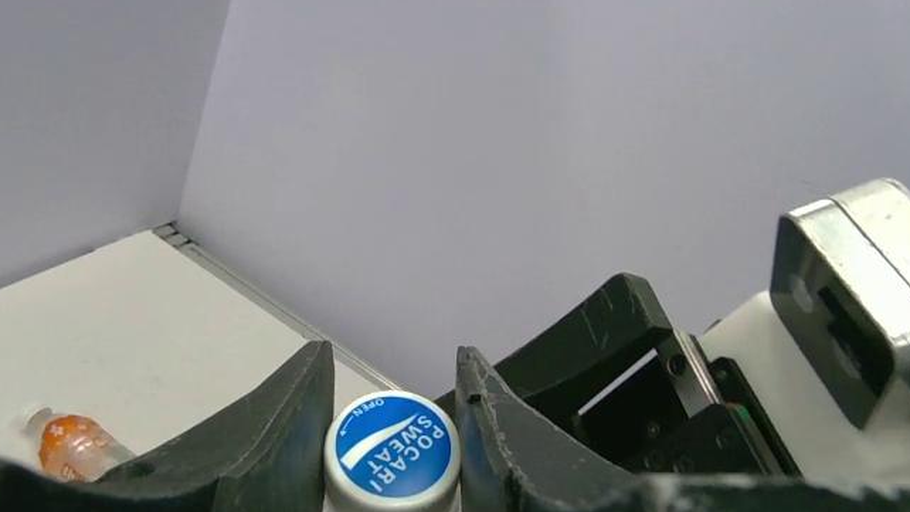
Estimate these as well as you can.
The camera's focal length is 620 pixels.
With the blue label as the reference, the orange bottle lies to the left in the picture.
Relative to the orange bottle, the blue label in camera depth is closer.
